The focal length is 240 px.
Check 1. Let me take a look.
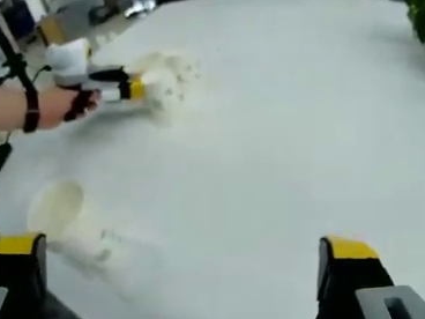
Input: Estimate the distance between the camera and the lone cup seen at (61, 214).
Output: 20.3 centimetres.
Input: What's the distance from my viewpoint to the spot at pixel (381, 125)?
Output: 30.3 centimetres.
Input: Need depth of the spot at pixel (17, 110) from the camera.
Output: 27.9 centimetres.
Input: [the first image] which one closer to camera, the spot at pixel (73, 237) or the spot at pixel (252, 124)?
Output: The spot at pixel (73, 237).
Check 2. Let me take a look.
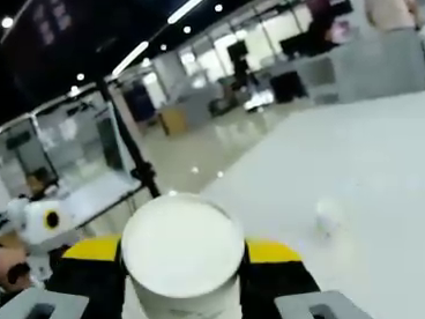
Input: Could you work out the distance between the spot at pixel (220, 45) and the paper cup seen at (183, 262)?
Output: 587.2 centimetres.
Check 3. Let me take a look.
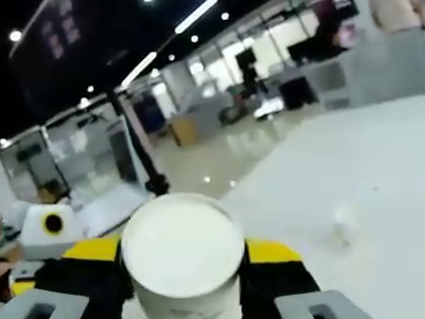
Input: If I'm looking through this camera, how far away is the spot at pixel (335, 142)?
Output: 81.4 centimetres.
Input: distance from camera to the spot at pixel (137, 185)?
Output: 69.7 centimetres.
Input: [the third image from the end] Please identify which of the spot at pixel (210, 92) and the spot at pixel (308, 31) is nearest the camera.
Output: The spot at pixel (210, 92).
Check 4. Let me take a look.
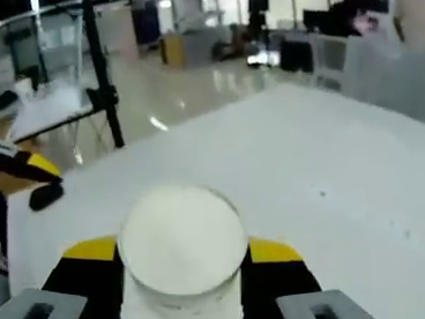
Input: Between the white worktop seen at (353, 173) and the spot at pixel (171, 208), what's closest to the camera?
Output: The spot at pixel (171, 208).
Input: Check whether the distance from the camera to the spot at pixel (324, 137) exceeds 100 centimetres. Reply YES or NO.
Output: NO.
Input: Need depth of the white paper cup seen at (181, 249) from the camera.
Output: 8.7 centimetres.
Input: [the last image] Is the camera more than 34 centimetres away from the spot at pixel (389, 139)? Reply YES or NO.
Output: YES.
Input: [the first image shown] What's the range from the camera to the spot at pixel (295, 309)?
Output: 18.8 centimetres.
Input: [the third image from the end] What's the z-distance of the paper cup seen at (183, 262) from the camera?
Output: 9.2 centimetres.
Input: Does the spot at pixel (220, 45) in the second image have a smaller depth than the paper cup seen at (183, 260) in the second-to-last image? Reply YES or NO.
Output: NO.
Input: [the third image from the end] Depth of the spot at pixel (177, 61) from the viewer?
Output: 537.3 centimetres.
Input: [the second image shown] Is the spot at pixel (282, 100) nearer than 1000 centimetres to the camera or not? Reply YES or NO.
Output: YES.
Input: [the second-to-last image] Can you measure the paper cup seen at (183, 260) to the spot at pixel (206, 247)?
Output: 1.1 centimetres.
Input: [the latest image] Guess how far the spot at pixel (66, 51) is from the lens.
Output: 453.4 centimetres.
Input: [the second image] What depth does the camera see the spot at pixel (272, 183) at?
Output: 70.4 centimetres.
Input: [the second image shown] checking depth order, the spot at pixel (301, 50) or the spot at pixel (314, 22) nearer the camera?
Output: The spot at pixel (314, 22).
